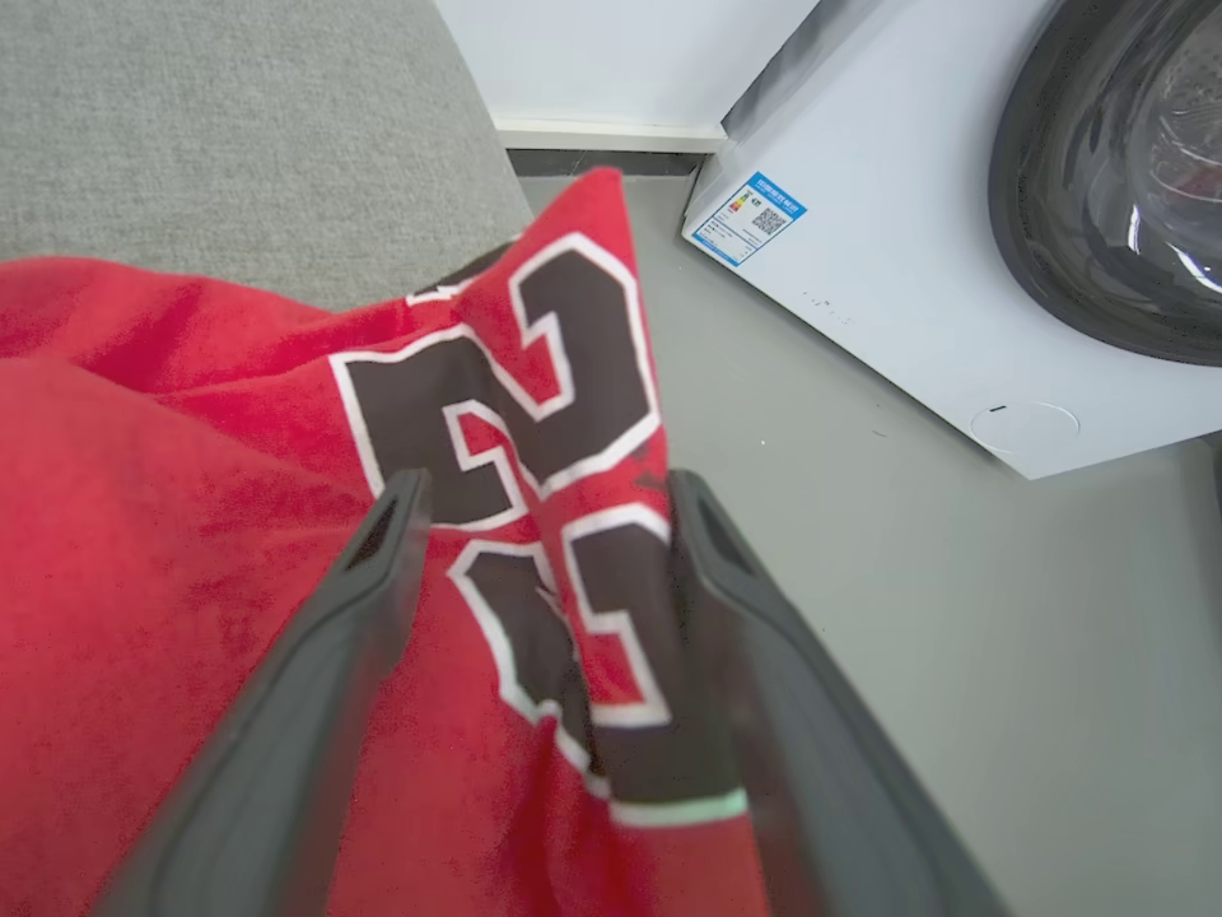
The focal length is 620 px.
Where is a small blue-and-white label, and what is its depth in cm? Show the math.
Location: (747, 218)
Endpoints: (713, 254), (783, 189)
Apparent size = sqrt((783 - 713)^2 + (254 - 189)^2) = 96 px
Physical size: about 10.9 cm
Distance = focal length * physical size / apparent size = 620 * 10.9 / 96 = 70.4 cm
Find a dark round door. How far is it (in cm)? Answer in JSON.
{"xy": [1190, 178], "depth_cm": 46.0}
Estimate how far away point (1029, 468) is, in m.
0.886
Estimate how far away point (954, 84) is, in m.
0.544
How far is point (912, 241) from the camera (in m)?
0.676
